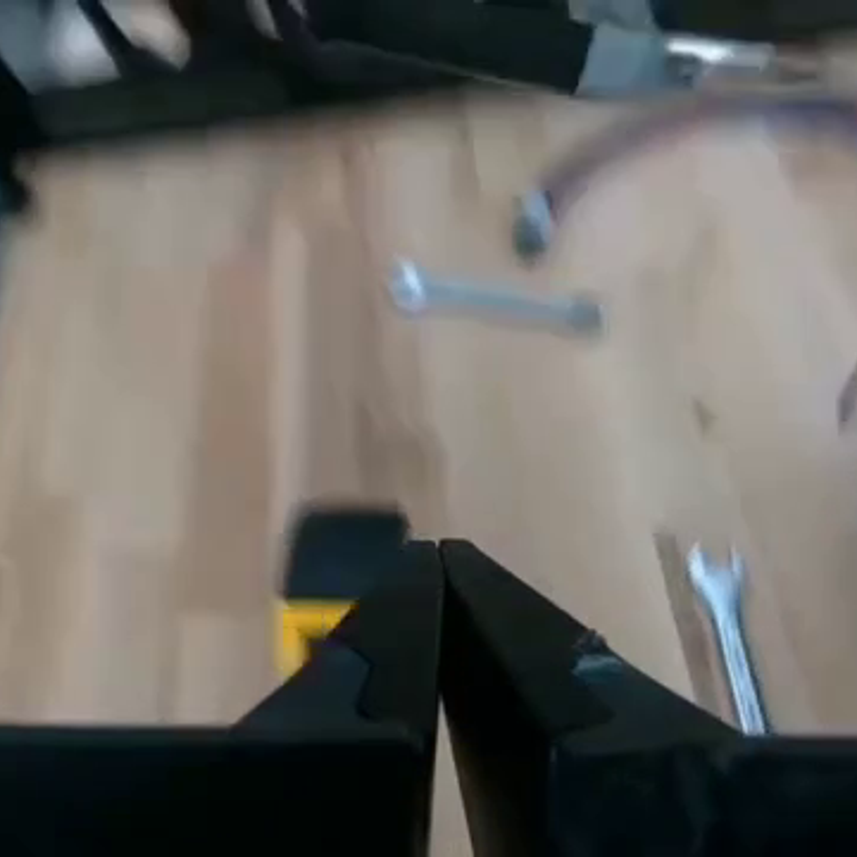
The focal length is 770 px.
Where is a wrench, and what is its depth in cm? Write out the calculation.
Pixel: (424, 293)
Endpoints: (392, 284), (600, 327)
Size in pixels = √((600 - 392)² + (327 - 284)²) = 212 px
Real size ≈ 11.8 cm
Depth = focal length · real size / size in pixels = 770 · 11.8 / 212 = 42.9 cm
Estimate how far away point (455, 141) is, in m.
0.501
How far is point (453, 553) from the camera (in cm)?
9.8
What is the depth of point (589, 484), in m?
0.368
